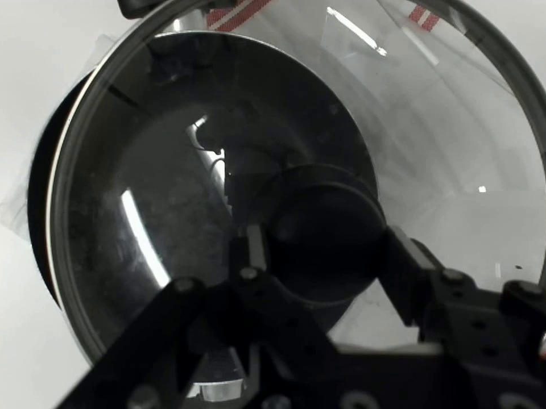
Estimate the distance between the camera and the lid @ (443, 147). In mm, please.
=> It's roughly 405 millimeters from the lens.
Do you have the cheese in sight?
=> no
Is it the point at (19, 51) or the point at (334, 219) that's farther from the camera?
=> I'd go with the point at (19, 51).
